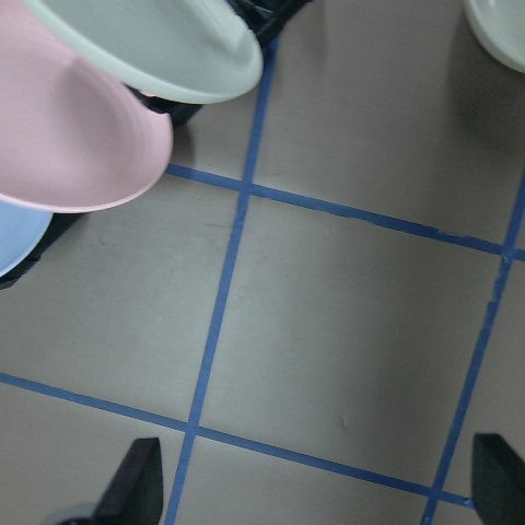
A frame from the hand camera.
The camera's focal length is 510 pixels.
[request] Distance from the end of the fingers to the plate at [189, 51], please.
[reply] 301 millimeters
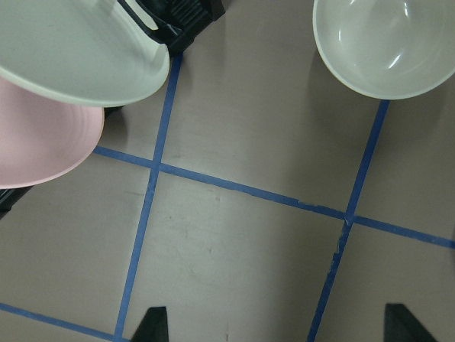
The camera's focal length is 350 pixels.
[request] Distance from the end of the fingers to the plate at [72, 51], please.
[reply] 289 millimeters
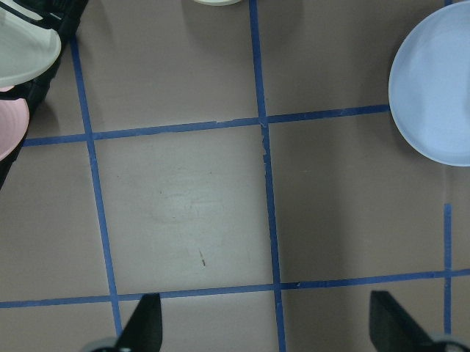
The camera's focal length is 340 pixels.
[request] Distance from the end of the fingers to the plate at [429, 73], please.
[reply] 414 millimeters
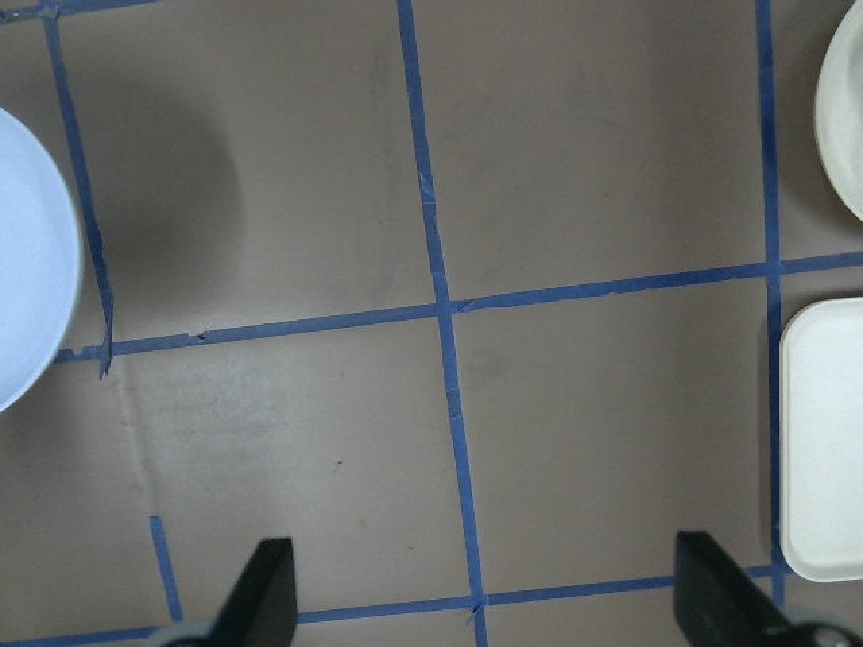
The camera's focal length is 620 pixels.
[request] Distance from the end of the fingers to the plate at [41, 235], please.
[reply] 420 millimeters
